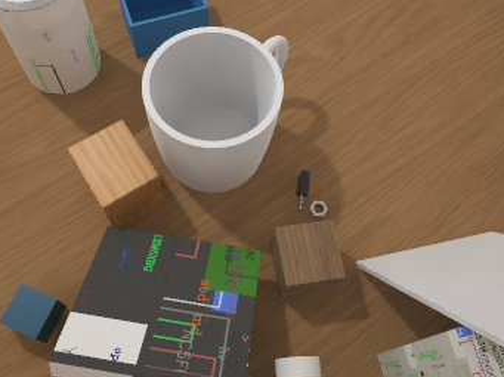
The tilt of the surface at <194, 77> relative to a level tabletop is 86°.
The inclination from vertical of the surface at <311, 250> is 90°.
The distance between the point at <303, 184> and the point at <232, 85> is 10.1cm.
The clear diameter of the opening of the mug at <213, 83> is 8.9cm.
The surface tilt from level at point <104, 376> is 62°.
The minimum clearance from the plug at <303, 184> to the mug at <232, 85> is 3.4cm.
